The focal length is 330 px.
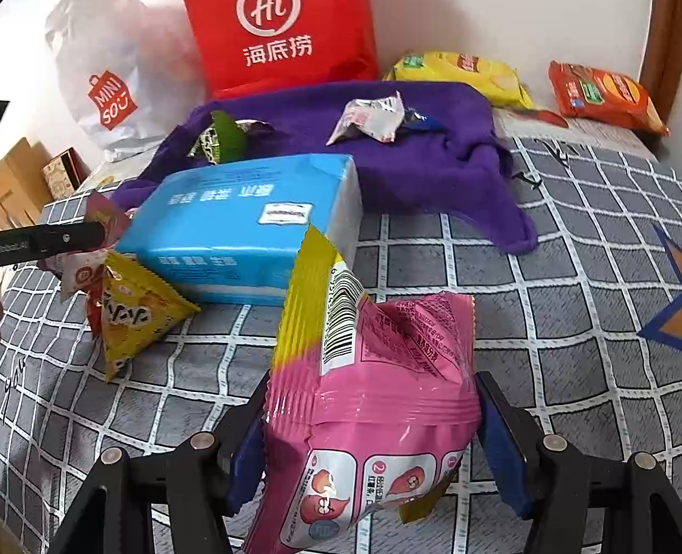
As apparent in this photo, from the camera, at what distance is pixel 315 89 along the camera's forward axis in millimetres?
360

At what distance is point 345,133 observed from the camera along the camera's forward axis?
29.9 cm

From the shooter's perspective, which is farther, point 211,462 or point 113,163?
point 113,163

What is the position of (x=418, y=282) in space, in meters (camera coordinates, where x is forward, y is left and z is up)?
(0.195, -0.046, -0.003)

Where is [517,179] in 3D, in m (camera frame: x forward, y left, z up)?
(0.238, -0.143, 0.083)

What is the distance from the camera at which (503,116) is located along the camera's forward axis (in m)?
0.326

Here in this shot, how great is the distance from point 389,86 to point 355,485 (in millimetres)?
387

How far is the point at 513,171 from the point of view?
0.245m

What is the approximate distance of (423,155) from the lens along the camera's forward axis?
0.270 metres

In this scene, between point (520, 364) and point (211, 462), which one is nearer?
point (211, 462)

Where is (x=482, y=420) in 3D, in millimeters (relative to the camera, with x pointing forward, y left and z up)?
(87, -42, -44)

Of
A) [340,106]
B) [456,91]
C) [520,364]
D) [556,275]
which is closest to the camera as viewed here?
[520,364]

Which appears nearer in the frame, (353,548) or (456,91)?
(353,548)

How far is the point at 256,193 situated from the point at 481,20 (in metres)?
0.441

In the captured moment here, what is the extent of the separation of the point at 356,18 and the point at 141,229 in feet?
1.046

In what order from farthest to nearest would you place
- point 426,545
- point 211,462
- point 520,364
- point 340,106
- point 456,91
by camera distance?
1. point 340,106
2. point 456,91
3. point 520,364
4. point 426,545
5. point 211,462

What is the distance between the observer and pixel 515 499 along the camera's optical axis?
0.058 m

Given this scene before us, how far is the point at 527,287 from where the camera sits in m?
0.176

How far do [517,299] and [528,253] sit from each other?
4.0 cm

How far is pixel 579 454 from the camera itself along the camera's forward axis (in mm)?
57

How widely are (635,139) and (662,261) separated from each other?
10.86 inches

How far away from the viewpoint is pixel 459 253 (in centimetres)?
20.4

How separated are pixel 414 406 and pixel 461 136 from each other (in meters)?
0.241
